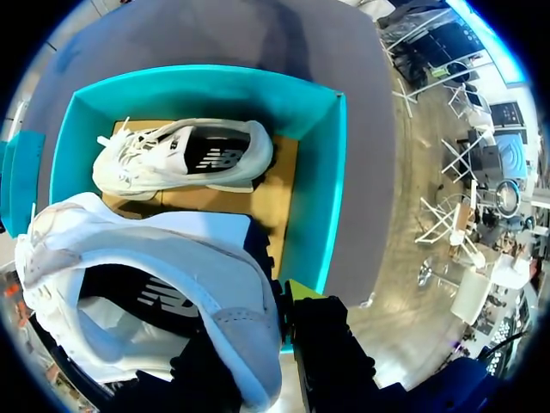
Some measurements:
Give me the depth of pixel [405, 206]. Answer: 128.4 centimeters
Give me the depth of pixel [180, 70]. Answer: 12.3 centimeters
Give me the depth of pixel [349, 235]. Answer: 32.4 centimeters
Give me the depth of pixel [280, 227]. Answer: 29.1 centimeters
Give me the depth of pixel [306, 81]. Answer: 14.4 centimeters
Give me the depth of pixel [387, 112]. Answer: 32.0 centimeters
